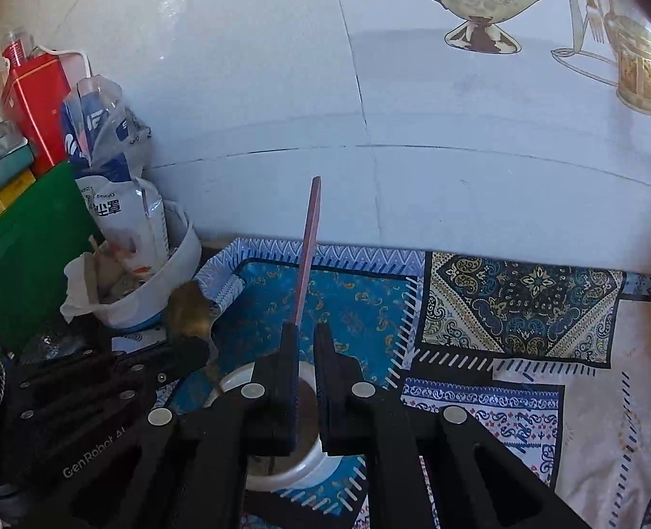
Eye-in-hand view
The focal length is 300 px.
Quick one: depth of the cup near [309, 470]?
5.5 inches from the camera.
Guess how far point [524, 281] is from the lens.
Approximately 9.7 inches.
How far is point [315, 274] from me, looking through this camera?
Looks like 13.8 inches.
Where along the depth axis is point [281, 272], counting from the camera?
I'd estimate 14.6 inches.
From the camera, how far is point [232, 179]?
12.3 inches.
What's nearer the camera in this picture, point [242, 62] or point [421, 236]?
It's point [242, 62].
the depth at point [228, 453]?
Point [228, 453] sits about 2.0 inches away.
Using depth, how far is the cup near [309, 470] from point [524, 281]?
Close to 10.0 inches.
